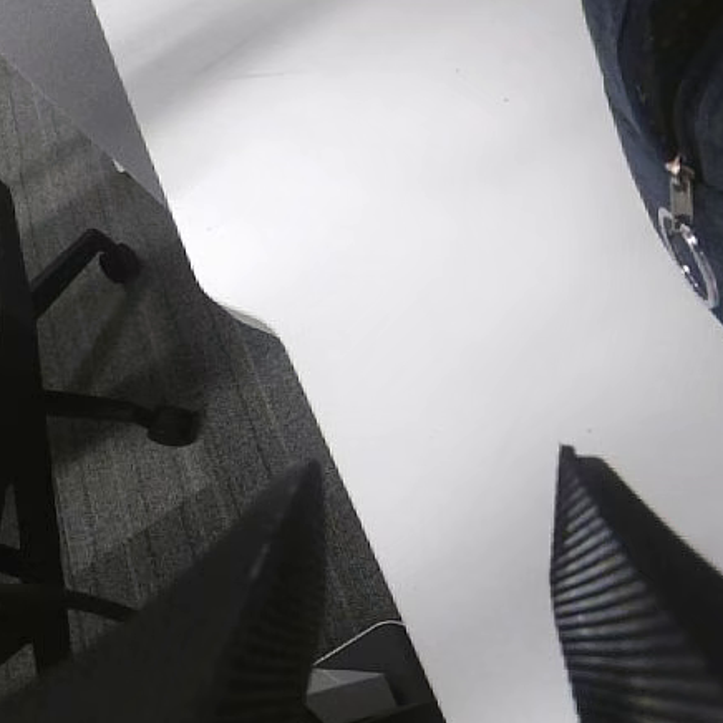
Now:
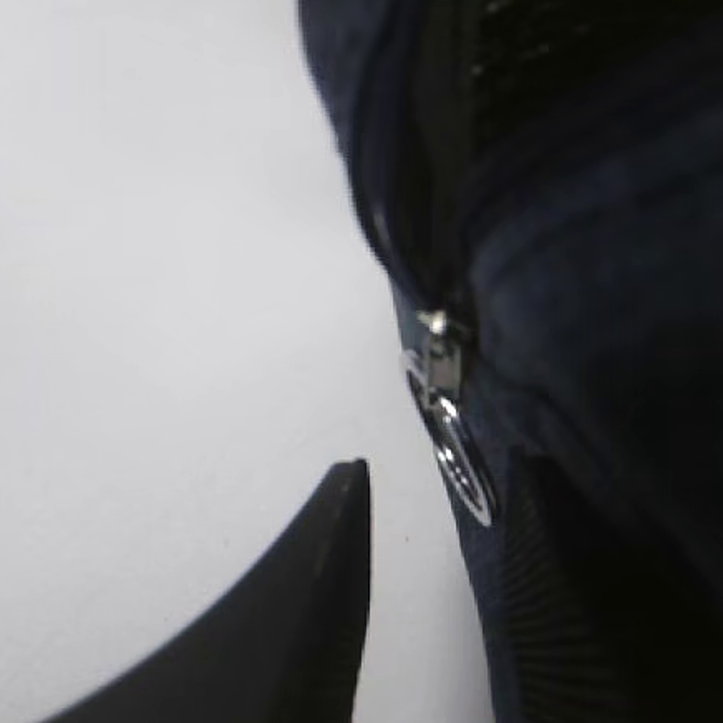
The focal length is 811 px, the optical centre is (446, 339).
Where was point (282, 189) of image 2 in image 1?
[512, 184]
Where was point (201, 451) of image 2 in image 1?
[527, 354]
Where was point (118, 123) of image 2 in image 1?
[388, 185]
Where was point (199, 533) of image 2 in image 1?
[546, 399]
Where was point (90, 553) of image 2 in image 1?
[483, 431]
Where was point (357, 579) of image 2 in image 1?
on the gripper
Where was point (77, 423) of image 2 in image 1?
[442, 364]
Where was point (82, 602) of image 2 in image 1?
[490, 459]
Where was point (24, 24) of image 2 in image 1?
[300, 150]
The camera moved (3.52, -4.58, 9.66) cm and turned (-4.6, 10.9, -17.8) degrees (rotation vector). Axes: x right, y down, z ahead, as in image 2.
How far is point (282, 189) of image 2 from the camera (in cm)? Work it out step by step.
Match in image 1: (512, 184)
Lens distortion: small
Corrected for the turn = (512, 184) rotated by (4.6, -10.9, 17.8) degrees = (415, 121)
Parallax in x = 415 - 282 = 133 px
Pixels from centre = 415 - 446 = -31 px
Depth = (focal length * move right - pixels from centre * move ahead) / parallax = (811 * 3.52 - (-31) * 9.66) / 133 = (2854.72 - (-299.46)) / 133 = 3154.18 / 133 = 23.7 cm
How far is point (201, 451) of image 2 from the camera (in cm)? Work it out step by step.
Match in image 1: (527, 354)
Lens distortion: small
Corrected for the turn = (527, 354) rotated by (4.6, -10.9, 17.8) degrees = (376, 290)
Parallax in x = 376 - 201 = 175 px
Pixels from centre = 376 - 446 = -70 px
Depth = (focal length * move right - pixels from centre * move ahead) / parallax = (811 * 3.52 - (-70) * 9.66) / 175 = (2854.72 - (-676.2)) / 175 = 3530.92 / 175 = 20.2 cm
